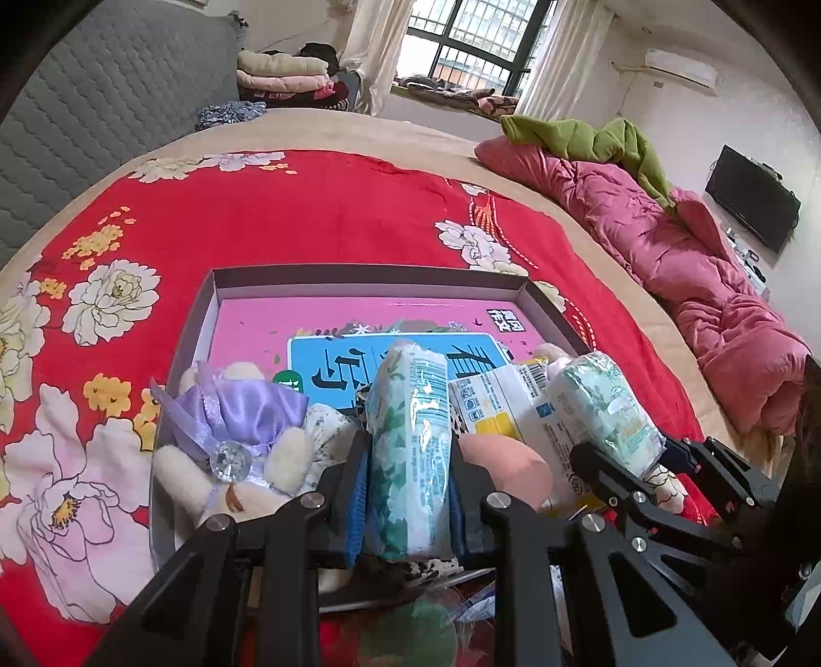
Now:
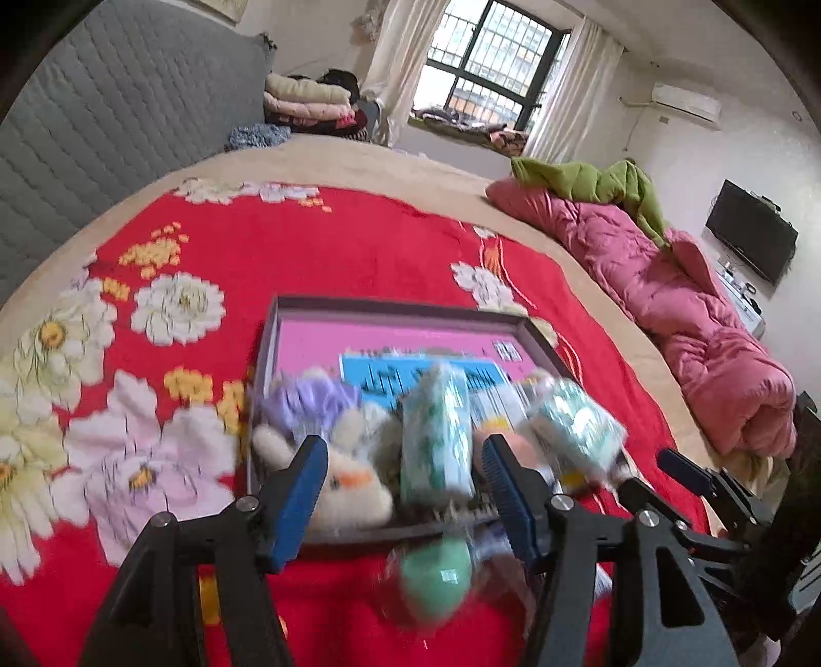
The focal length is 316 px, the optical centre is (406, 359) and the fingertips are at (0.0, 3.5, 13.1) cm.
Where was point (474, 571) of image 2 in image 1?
[461, 648]
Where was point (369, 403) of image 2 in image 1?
[314, 410]
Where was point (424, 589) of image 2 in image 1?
out of view
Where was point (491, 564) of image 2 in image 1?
[483, 634]
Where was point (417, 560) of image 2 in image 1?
[380, 635]
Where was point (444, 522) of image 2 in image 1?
[424, 578]
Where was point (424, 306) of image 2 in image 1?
[402, 267]
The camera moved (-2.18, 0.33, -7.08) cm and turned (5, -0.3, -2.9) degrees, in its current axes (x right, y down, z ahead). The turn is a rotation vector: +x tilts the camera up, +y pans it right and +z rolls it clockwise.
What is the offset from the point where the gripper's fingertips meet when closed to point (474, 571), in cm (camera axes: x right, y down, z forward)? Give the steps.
In image 1: (461, 648)
Lens distortion: too large to triangulate
Depth by eye ≈ 15.1 cm
Right of the camera ≈ 4.0 cm
Down from the camera ≈ 12.4 cm
From the fingertips = (right, down, depth) - fingertips = (4.0, 12.4, 15.1) - (0.0, 3.5, 13.1) = (4.0, 8.9, 2.0) cm
Is that point where the fingertips would close? no
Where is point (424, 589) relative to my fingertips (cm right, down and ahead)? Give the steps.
In image 1: out of view, so can't triangulate
Depth by eye ≈ 13.1 cm
Right of the camera ≈ 0.9 cm
Down from the camera ≈ 11.9 cm
From the fingertips = (right, down, depth) - fingertips = (0.9, 11.9, 13.1) - (0.0, 3.5, 13.1) = (0.9, 8.4, 0.0) cm
Is that point where the fingertips would close? no
